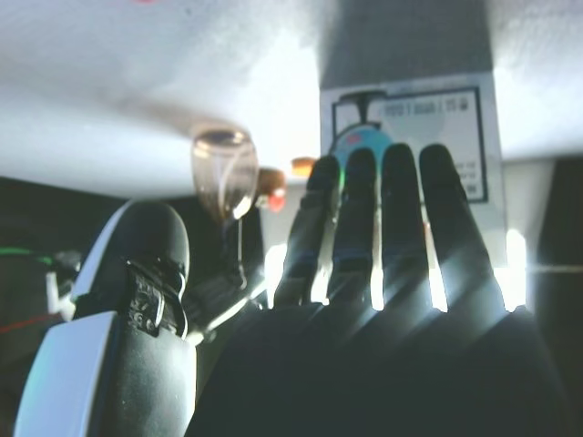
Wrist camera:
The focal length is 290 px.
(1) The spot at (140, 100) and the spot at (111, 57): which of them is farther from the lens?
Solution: spot at (140, 100)
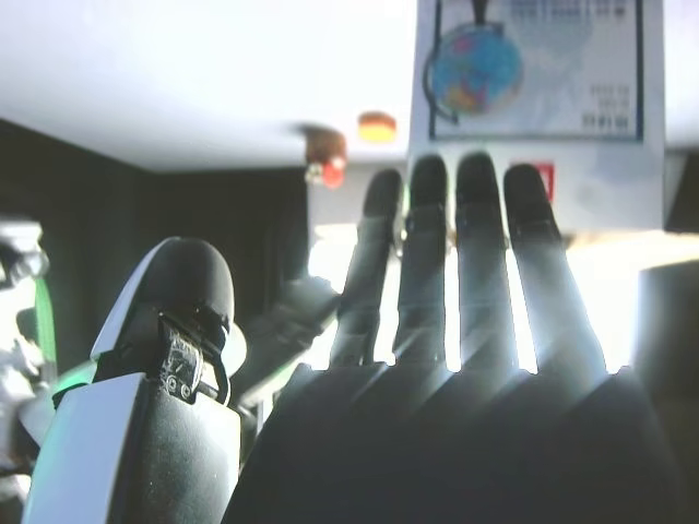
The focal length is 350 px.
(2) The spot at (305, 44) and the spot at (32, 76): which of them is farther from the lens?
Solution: spot at (32, 76)
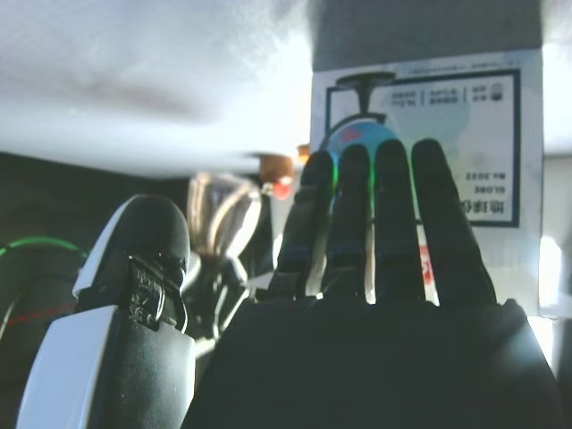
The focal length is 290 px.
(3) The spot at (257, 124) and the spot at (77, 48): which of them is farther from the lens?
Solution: spot at (257, 124)
